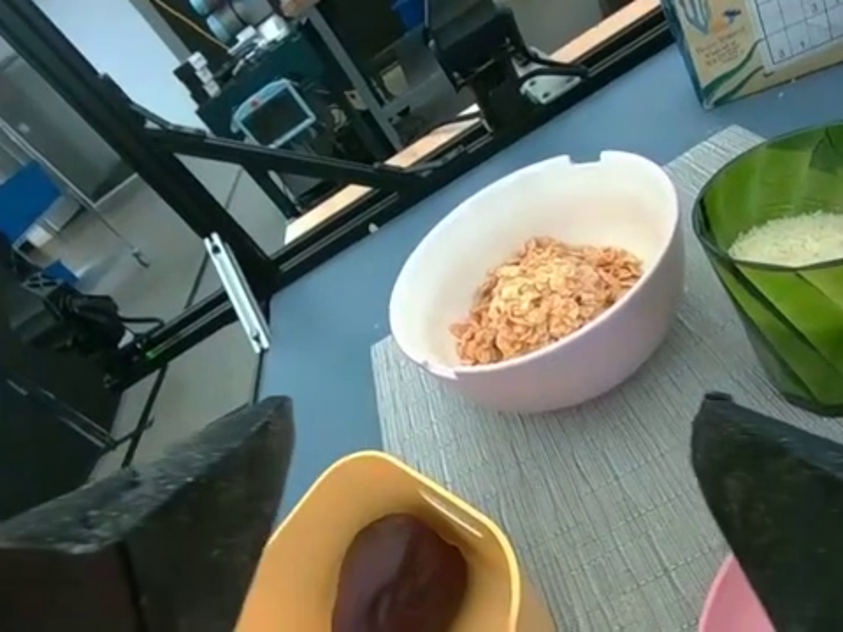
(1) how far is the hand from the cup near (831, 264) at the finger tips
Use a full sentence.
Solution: The cup near (831, 264) lies roughly 6.2 inches from the fingertips.
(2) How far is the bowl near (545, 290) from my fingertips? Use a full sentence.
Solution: From the end effector fingertips to the bowl near (545, 290) it is 9.5 inches.
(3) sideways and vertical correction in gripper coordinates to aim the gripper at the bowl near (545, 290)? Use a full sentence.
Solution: Aligning the claw with the bowl near (545, 290) in the gripper's own frame takes 2.2 inches to the right and 1.9 inches down.
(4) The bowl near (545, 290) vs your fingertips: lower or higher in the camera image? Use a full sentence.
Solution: In the camera image, the bowl near (545, 290) appears higher than the fingertips.
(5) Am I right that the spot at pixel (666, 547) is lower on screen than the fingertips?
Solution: Yes.
